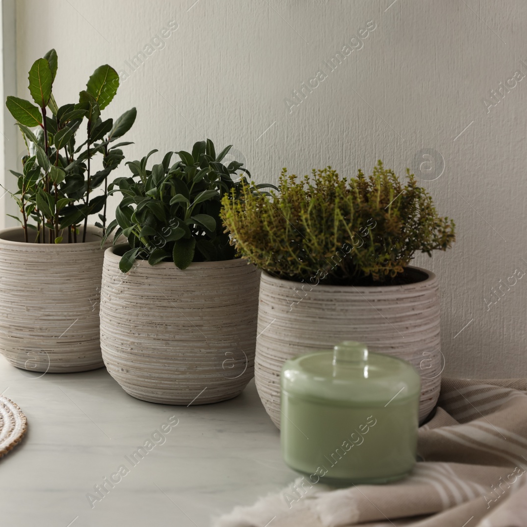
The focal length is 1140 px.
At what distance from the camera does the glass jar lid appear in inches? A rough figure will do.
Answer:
33 inches
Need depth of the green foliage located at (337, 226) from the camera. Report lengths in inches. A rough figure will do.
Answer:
34 inches
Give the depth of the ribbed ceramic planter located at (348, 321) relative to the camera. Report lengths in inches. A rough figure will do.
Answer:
35 inches
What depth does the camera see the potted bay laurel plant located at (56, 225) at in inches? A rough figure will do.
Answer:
44 inches
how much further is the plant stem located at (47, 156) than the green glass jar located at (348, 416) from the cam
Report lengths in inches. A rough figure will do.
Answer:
11 inches
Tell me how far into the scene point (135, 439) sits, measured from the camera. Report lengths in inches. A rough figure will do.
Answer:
38 inches
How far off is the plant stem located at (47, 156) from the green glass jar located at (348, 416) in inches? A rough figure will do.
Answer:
17 inches
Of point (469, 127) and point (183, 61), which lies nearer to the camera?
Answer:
Point (469, 127)
